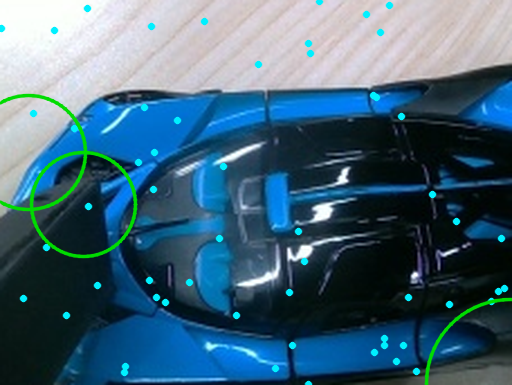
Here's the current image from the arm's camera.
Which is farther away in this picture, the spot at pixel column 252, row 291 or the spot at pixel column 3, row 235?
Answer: the spot at pixel column 252, row 291
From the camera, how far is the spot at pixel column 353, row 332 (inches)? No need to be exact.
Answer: 3 inches
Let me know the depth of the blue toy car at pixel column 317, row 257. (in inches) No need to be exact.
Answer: 3 inches
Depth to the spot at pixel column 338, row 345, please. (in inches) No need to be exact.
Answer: 3 inches
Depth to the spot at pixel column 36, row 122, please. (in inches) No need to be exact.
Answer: 5 inches
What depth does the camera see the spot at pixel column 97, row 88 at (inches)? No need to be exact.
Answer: 6 inches
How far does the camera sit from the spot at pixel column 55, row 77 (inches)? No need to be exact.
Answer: 6 inches
